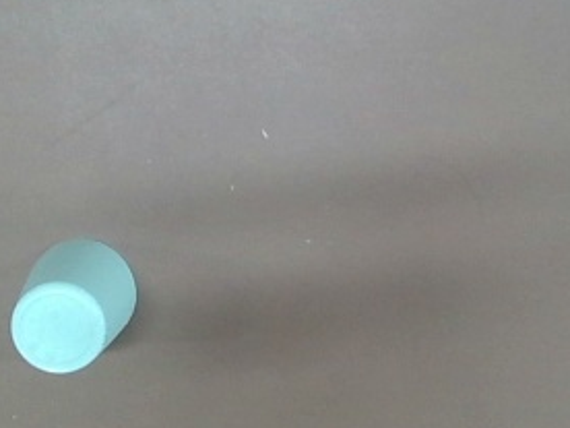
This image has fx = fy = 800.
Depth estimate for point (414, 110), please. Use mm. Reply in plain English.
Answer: 544 millimeters or so.
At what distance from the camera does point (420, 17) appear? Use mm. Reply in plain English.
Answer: I'd estimate 533 millimeters.
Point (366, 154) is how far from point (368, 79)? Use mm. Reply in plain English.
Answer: Close to 50 millimeters.
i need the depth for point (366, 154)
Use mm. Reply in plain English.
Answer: It's roughly 548 millimeters from the lens.
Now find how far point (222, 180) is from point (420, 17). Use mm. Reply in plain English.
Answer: They're about 173 millimeters apart.
